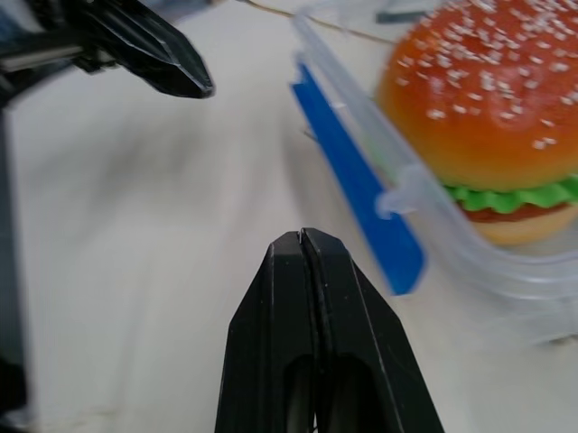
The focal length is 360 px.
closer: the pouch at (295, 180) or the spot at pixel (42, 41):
Not found.
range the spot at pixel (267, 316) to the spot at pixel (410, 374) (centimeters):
2.5
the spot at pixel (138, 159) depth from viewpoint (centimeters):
32.5
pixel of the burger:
(488, 134)
